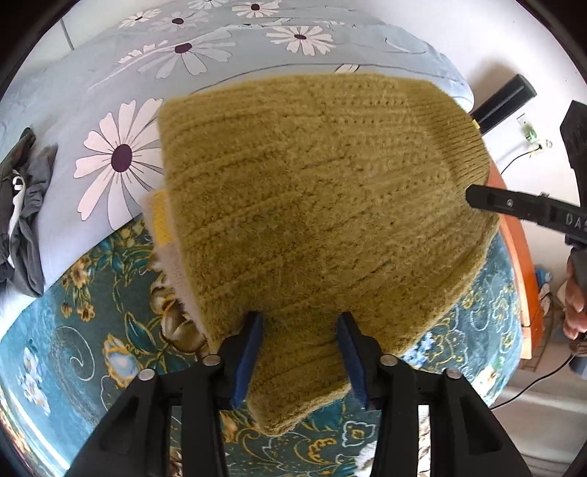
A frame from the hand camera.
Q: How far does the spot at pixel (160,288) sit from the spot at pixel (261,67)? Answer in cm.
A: Around 34.5 cm.
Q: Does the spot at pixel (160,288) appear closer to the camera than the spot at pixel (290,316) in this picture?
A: No.
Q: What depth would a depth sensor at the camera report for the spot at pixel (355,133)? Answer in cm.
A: Around 13.5 cm.
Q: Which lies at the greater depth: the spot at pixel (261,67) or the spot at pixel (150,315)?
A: The spot at pixel (261,67).
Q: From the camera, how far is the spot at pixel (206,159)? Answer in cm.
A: Around 10.9 cm.
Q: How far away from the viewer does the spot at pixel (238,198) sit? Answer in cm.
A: Around 11.4 cm.
